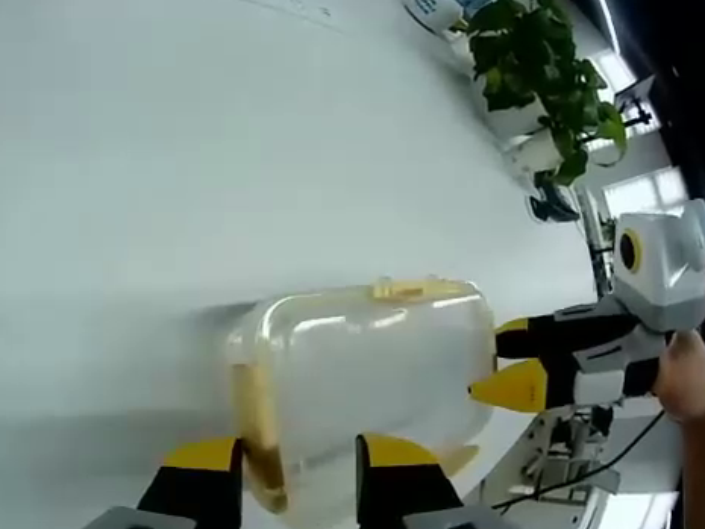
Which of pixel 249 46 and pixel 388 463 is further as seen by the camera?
pixel 249 46

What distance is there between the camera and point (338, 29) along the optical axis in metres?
0.32

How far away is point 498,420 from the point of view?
0.34 m

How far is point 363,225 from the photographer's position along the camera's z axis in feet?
0.84

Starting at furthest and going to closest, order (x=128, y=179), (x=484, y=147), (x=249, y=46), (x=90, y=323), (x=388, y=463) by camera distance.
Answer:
(x=484, y=147) > (x=249, y=46) > (x=128, y=179) > (x=90, y=323) > (x=388, y=463)

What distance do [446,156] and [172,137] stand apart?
0.32m

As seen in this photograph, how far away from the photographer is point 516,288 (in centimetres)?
43.8

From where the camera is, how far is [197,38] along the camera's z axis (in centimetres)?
19.5

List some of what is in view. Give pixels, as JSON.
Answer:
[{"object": "container", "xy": [360, 376]}]

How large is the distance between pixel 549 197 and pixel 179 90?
76.5cm

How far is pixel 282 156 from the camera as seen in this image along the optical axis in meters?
0.22

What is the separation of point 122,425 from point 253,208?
153 mm

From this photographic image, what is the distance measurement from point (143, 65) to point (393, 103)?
0.864ft

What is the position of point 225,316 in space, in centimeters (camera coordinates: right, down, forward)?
(-7.2, 2.9, 17.1)

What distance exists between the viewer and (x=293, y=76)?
9.80 inches

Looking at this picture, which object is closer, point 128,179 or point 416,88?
point 128,179

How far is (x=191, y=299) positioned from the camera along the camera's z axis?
0.16 meters

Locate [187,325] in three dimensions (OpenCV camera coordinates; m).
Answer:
(-0.089, 0.032, 0.155)
